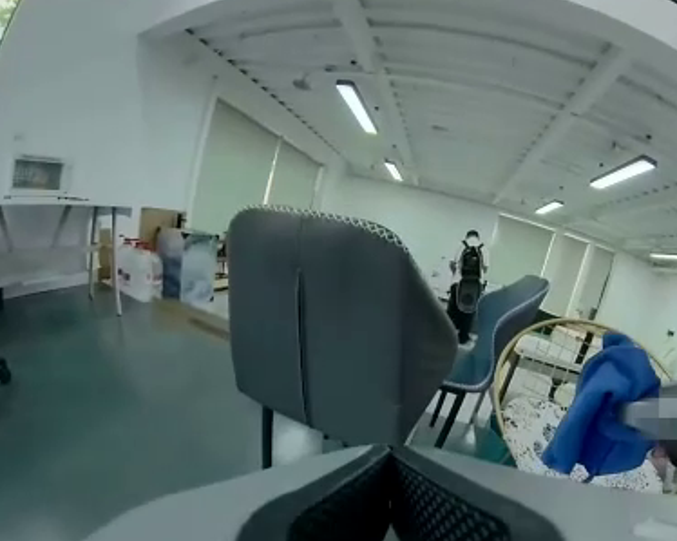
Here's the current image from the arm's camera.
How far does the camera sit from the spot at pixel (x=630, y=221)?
Maybe 3.24 m.
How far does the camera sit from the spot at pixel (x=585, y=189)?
Maybe 3.29 m.
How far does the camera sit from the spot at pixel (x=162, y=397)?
Maybe 1.06 m.
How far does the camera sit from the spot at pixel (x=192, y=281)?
Maybe 2.95 m.
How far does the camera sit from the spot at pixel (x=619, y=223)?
Maybe 3.49 m.
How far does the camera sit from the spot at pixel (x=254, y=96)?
Maybe 3.67 m.
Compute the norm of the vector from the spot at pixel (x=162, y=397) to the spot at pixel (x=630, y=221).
Roughly 6.40 m in a straight line.
